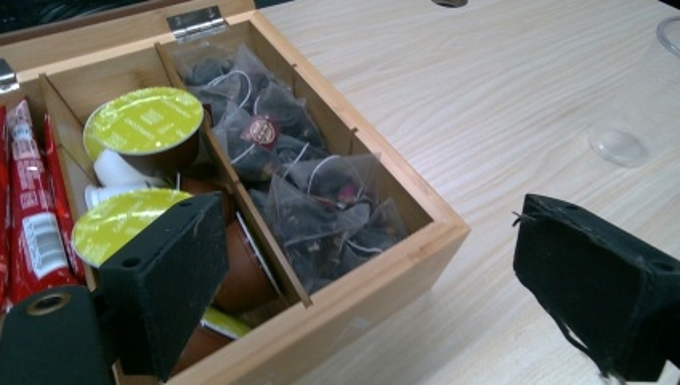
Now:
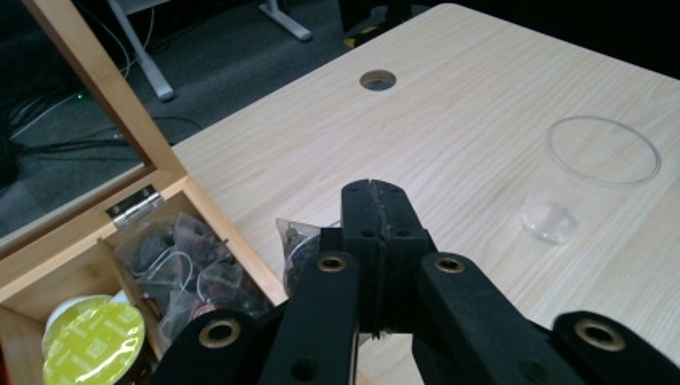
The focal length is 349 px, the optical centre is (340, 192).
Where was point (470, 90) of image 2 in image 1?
[546, 23]
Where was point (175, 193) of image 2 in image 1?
[241, 21]
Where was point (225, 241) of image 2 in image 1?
[293, 66]
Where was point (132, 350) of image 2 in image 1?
[189, 126]
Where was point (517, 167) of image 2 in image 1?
[589, 95]
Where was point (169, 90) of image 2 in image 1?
hidden
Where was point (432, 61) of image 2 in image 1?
out of view
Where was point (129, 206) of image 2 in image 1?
[190, 23]
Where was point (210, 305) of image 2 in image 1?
[268, 122]
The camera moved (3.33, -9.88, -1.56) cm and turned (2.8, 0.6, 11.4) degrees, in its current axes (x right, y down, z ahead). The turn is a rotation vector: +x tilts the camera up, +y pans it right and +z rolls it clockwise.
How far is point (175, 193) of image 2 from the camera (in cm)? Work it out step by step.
Match in image 1: (241, 21)
Lens distortion: small
Without the rotation = (241, 21) rotated by (-2.8, -0.6, -11.4) degrees = (210, 64)
Parallax in y = 64 - 193 = -129 px
Pixels from centre = 64 - 192 = -128 px
Depth = (focal length · move down - pixels from centre · move ahead) / parallax = (349 · (-9.88) - (-128) · (-1.56)) / (-129) = (-3448.12 - 199.68) / (-129) = -3647.8 / (-129) = 28.3 cm
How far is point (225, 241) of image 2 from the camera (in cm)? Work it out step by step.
Match in image 1: (293, 66)
Lens distortion: small
Without the rotation = (293, 66) rotated by (-2.8, -0.6, -11.4) degrees = (268, 97)
Parallax in y = 97 - 241 = -144 px
Pixels from centre = 97 - 192 = -95 px
Depth = (focal length · move down - pixels from centre · move ahead) / parallax = (349 · (-9.88) - (-95) · (-1.56)) / (-144) = (-3448.12 - 148.2) / (-144) = -3596.32 / (-144) = 25.0 cm
